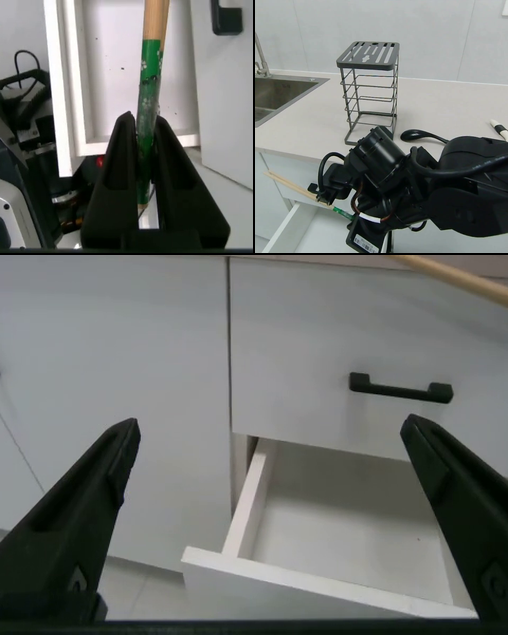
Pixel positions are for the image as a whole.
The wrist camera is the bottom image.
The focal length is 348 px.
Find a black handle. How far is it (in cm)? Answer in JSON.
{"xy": [400, 389], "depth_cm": 35.3}
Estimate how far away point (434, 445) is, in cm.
11.3
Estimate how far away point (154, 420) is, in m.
0.48
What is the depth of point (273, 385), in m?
0.41
